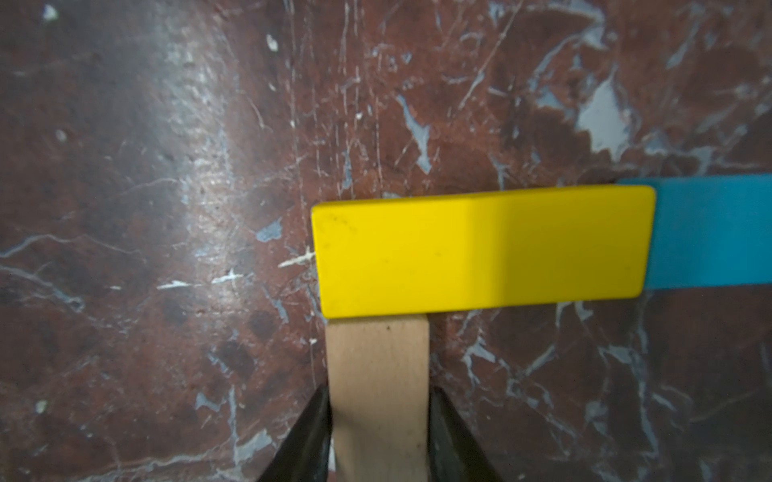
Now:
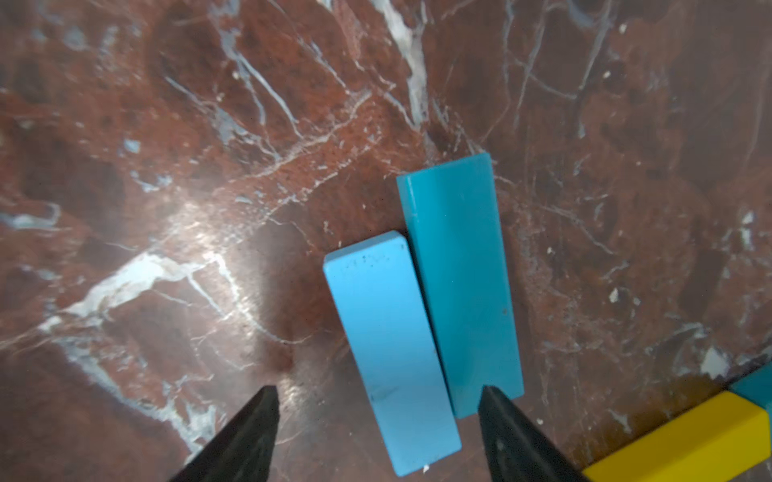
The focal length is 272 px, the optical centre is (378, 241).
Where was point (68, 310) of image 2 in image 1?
out of view
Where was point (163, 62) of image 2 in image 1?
out of view
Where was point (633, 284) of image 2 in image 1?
out of view
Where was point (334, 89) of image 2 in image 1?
out of view
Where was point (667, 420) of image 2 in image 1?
[496, 187]
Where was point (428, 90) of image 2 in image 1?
out of view
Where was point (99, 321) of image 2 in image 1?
out of view
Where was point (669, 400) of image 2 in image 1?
[508, 147]
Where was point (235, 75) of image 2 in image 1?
out of view
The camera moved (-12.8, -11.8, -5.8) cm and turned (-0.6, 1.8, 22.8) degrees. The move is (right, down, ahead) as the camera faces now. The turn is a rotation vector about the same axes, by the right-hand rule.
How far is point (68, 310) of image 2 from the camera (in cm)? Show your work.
Same point in image 1: out of view, so can't triangulate
Depth by eye ≈ 9.2 cm
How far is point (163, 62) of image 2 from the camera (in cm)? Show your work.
Same point in image 1: out of view, so can't triangulate
Depth by eye ≈ 8.4 cm
